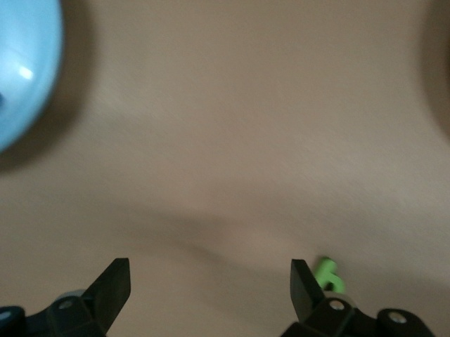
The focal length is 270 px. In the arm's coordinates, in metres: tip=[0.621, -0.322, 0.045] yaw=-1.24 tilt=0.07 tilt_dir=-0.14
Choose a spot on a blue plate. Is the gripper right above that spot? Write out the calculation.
Blue plate: pixel (31, 29)
Spot straight below the gripper: (212, 249)
Error right in the picture ≈ -0.123 m
Error up in the picture ≈ 0.164 m
Picture right, in the arm's axes = (cos(yaw), sin(yaw)) = (cos(-1.24), sin(-1.24)) = (0.325, -0.946)
Picture up, in the arm's axes = (-sin(yaw), cos(yaw)) = (0.946, 0.325)
Move = error right * picture right + error up * picture up = -0.123 * (0.325, -0.946) + 0.164 * (0.946, 0.325) = (0.115, 0.170) m
Target = tip + move = (0.621, -0.322) + (0.115, 0.170) = (0.736, -0.152) m
Distance to move = sqrt(0.115^2 + 0.170^2) = 0.205 m
Lined up (within 0.02 m)? 0.205 >= 0.02, so no
